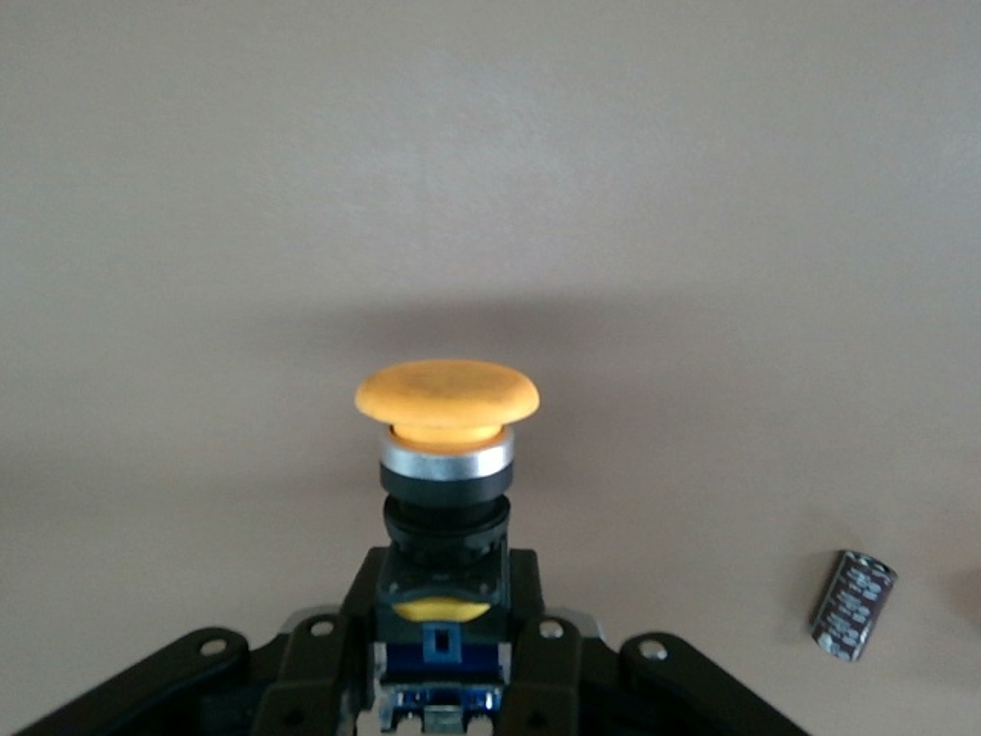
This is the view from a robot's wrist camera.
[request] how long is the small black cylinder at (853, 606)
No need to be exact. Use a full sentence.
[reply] The object referred to as the small black cylinder at (853, 606) is roughly 65 mm long.
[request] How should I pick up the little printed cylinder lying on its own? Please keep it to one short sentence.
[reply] Grip it gently around its sides, keeping clear of any metal leads at its ends.
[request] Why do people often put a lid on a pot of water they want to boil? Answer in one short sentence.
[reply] A lid traps heat and steam, so the water boils sooner.
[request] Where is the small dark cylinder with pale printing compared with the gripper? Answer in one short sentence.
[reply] It lies on the plain pale surface to the right of the gripper.
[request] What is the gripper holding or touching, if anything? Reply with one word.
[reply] Button
